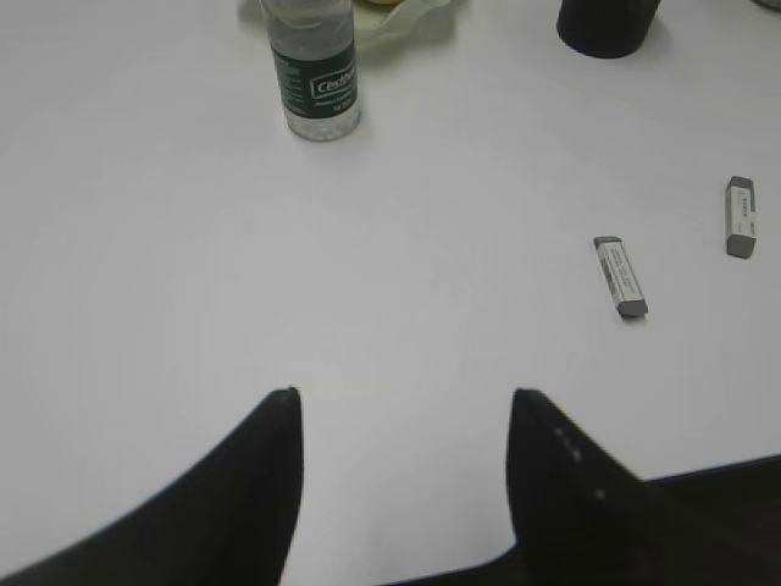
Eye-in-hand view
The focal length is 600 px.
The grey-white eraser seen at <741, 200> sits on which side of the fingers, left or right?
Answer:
right
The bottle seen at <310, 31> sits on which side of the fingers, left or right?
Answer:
left
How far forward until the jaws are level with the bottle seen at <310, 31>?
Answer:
318 mm
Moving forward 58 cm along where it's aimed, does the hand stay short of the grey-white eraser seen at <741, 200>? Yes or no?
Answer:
no
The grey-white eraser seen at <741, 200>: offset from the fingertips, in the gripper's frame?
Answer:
right 242 mm, then down 31 mm, then forward 318 mm
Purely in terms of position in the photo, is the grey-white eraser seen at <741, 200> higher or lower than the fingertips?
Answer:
higher
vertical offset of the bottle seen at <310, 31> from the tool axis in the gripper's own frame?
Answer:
up 81 mm
